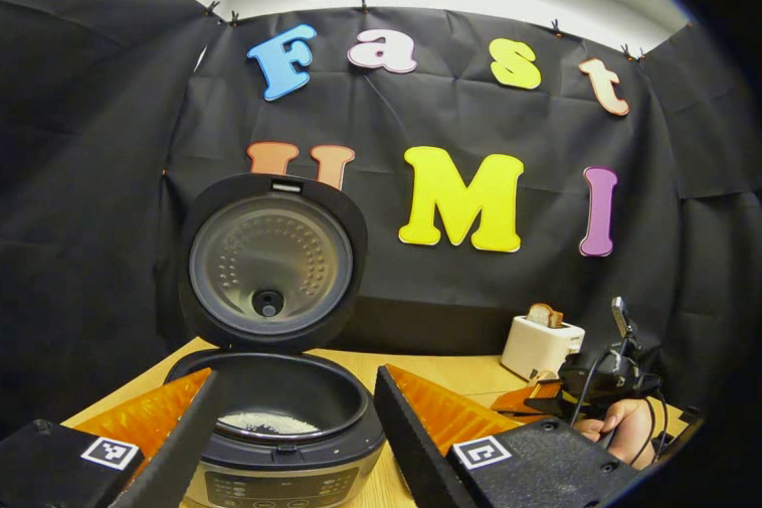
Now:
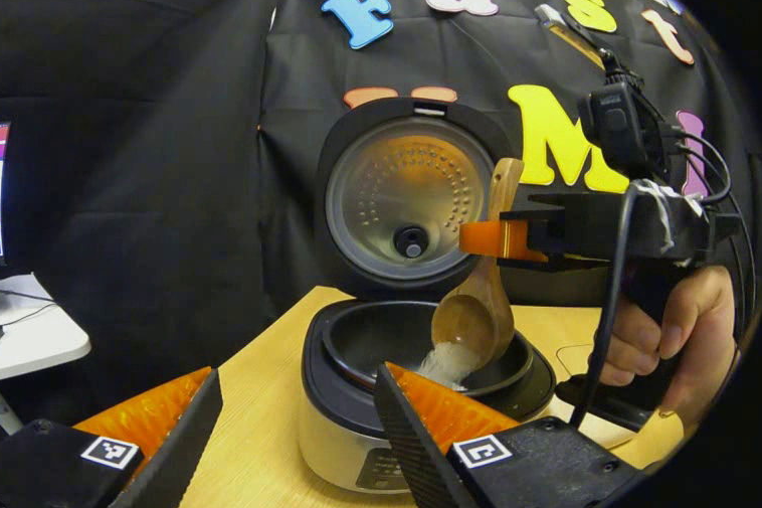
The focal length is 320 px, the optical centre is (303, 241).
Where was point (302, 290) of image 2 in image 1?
[189, 334]
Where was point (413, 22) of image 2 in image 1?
[330, 77]
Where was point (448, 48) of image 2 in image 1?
[356, 106]
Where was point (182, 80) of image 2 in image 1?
[100, 115]
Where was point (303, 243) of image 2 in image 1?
[186, 292]
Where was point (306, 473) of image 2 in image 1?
hidden
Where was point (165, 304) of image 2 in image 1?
[60, 336]
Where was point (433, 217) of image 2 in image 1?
[289, 282]
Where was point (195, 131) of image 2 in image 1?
[103, 168]
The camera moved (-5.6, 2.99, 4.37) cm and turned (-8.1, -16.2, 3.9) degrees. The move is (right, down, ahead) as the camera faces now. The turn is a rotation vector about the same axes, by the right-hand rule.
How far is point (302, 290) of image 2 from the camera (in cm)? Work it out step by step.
Match in image 1: (189, 334)
Lens distortion: too large to triangulate
Depth ≈ 100.2 cm
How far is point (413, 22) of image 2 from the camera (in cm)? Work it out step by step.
Match in image 1: (330, 77)
Lens distortion: too large to triangulate
Depth ≈ 71.7 cm
